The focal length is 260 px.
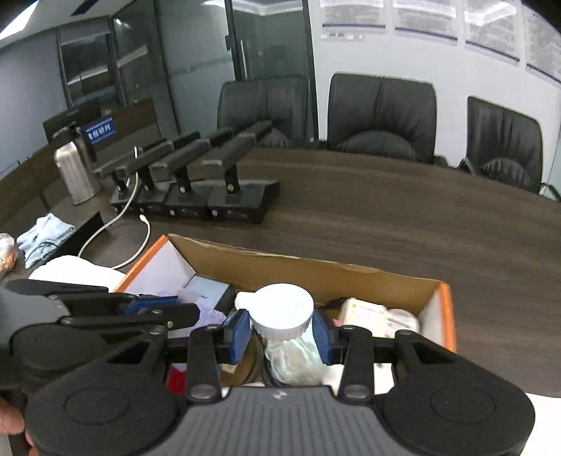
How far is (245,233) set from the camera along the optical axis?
42.3 cm

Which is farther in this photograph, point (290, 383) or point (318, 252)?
point (318, 252)

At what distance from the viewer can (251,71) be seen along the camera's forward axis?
7.721ft

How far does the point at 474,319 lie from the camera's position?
0.824 feet

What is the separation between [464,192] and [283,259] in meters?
0.48

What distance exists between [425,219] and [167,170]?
442mm

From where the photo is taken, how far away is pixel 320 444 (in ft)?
0.13

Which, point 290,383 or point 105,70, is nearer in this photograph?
point 290,383

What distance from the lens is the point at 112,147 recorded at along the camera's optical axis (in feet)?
5.03

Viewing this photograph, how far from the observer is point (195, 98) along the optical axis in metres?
2.79

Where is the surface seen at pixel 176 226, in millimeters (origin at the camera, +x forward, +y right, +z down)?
(458, -199, -50)

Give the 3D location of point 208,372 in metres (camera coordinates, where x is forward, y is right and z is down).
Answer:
(0.066, -0.021, 0.033)

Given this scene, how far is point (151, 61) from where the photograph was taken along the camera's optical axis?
8.345ft

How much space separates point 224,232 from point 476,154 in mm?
1179

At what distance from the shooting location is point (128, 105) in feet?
5.04

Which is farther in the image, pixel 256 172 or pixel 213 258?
pixel 256 172

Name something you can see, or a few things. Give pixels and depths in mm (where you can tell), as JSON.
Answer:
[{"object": "pale pack", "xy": [365, 312], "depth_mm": 223}, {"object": "white-lidded jar", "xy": [284, 305], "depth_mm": 146}, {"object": "steel jug", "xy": [75, 172], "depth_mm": 601}, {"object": "blue cloth", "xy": [46, 239]}]

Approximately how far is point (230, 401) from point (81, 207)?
0.87 meters
